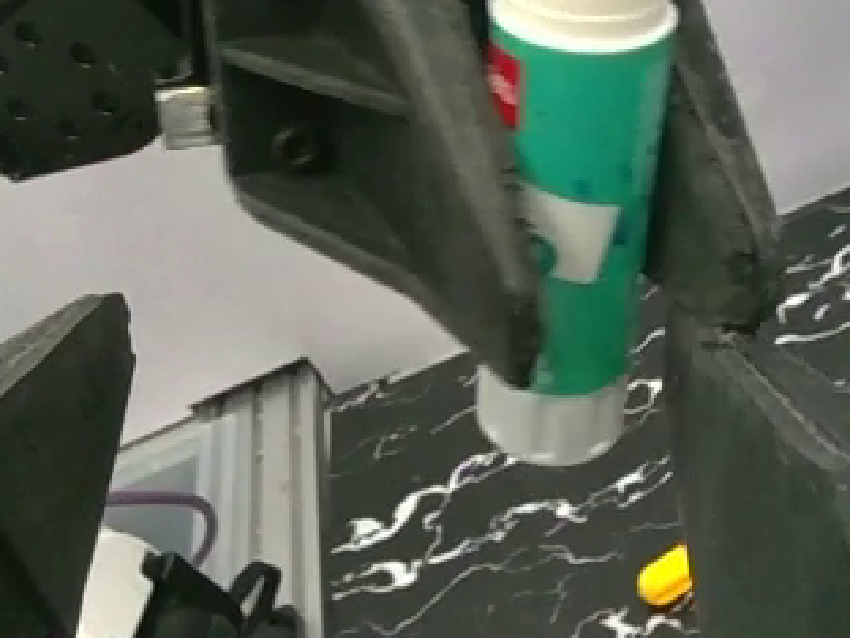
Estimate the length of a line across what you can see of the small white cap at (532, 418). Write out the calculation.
Actual size ≈ 1.8 cm
Edge pixels: (479, 413), (623, 428)
Size in pixels = √((623 - 479)² + (428 - 413)²) = 145 px
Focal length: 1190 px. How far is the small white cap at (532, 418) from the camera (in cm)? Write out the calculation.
Distance from the camera = focal length × actual size / size in pixels = 1190 × 1.8 / 145 = 14.8 cm
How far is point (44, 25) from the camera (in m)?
0.270
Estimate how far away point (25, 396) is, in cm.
11.2
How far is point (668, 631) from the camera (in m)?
0.568
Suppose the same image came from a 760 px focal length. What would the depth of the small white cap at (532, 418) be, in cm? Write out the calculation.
Distance from the camera = focal length × actual size / size in pixels = 760 × 1.8 / 145 = 9.4 cm
